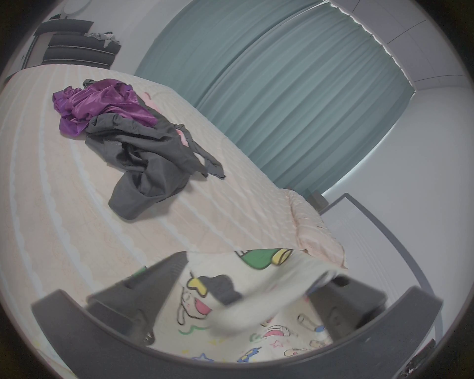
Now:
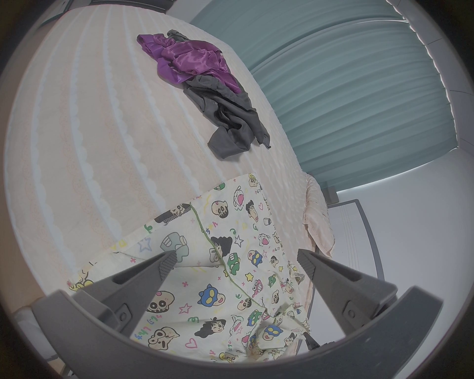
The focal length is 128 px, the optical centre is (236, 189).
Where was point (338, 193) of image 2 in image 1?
[324, 195]
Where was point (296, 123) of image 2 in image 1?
[256, 142]
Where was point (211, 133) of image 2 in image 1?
[114, 186]
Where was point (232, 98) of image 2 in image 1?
[136, 131]
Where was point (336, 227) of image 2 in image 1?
[338, 232]
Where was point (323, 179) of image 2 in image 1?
[303, 188]
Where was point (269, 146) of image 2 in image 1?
[223, 176]
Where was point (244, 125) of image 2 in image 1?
[155, 160]
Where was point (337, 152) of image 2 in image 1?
[307, 155]
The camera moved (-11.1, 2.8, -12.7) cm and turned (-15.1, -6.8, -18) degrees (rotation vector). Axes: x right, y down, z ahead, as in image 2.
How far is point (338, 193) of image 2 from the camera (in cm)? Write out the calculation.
Same point in image 1: (324, 195)
Lens distortion: too large to triangulate
Estimated depth ≈ 129.5 cm
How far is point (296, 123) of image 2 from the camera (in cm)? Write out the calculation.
Same point in image 1: (256, 142)
Lens distortion: too large to triangulate
Estimated depth ≈ 123.5 cm
